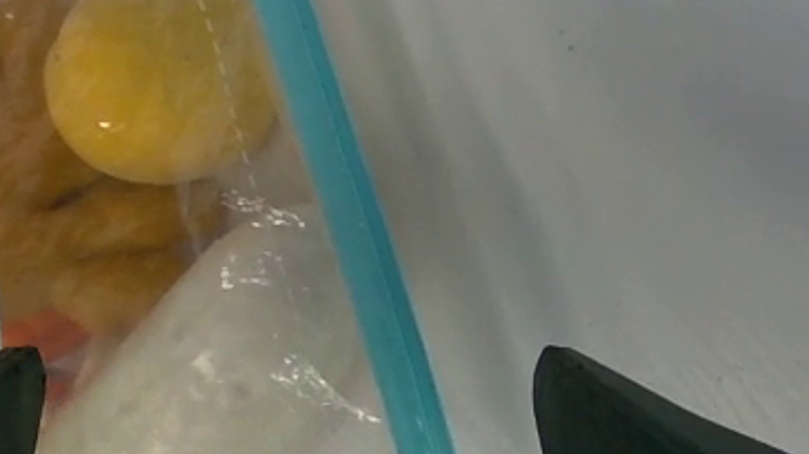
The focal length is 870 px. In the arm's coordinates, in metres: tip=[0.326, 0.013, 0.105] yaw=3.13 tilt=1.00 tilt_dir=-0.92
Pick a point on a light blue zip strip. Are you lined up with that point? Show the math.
Light blue zip strip: at (321, 185)
Spot straight below the gripper: (548, 286)
Error right in the picture ≈ -0.038 m
Error up in the picture ≈ 0.026 m
Picture right, in the arm's axes = (cos(yaw), sin(yaw)) = (cos(3.13), sin(3.13)) = (-1.000, 0.012)
Picture up, in the arm's axes = (-sin(yaw), cos(yaw)) = (-0.012, -1.000)
Move = error right · picture right + error up · picture up = -0.038 · (-1.000, 0.012) + 0.026 · (-0.012, -1.000) = (0.038, -0.026) m
Goal = tip + move = (0.326, 0.013) + (0.038, -0.026) = (0.364, -0.013) m
Length of the move = √(0.038² + (-0.026)²) = 0.046 m
Lined up (within 0.02 m)? 0.046 ≥ 0.02, so no
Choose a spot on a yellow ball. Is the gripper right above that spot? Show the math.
Yellow ball: at (158, 76)
Spot straight below the gripper: (548, 286)
Error right in the picture ≈ -0.083 m
Error up in the picture ≈ 0.052 m
Picture right, in the arm's axes = (cos(yaw), sin(yaw)) = (cos(3.13), sin(3.13)) = (-1.000, 0.012)
Picture up, in the arm's axes = (-sin(yaw), cos(yaw)) = (-0.012, -1.000)
Move = error right · picture right + error up · picture up = -0.083 · (-1.000, 0.012) + 0.052 · (-0.012, -1.000) = (0.082, -0.053) m
Goal = tip + move = (0.326, 0.013) + (0.082, -0.053) = (0.408, -0.040) m
Length of the move = √(0.082² + (-0.053)²) = 0.098 m
Lined up (within 0.02 m)? 0.098 ≥ 0.02, so no
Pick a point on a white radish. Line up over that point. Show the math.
White radish: at (210, 419)
Spot straight below the gripper: (548, 286)
Error right in the picture ≈ -0.059 m
Error up in the picture ≈ -0.033 m
Picture right, in the arm's axes = (cos(yaw), sin(yaw)) = (cos(3.13), sin(3.13)) = (-1.000, 0.012)
Picture up, in the arm's axes = (-sin(yaw), cos(yaw)) = (-0.012, -1.000)
Move = error right · picture right + error up · picture up = -0.059 · (-1.000, 0.012) + (-0.033) · (-0.012, -1.000) = (0.059, 0.032) m
Goal = tip + move = (0.326, 0.013) + (0.059, 0.032) = (0.385, 0.045) m
Length of the move = √(0.059² + 0.032²) = 0.067 m
Lined up to begin with (within 0.02 m)? 0.067 ≥ 0.02, so no
